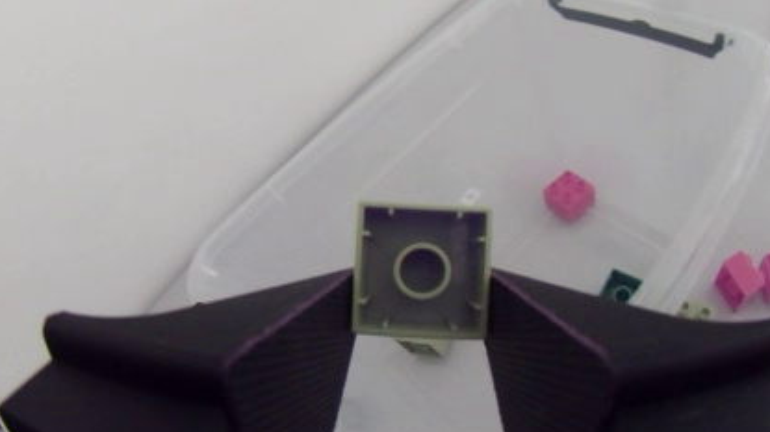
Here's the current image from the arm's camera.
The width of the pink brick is 38 millimetres.
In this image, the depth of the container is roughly 205 millimetres.
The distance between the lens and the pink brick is 325 millimetres.
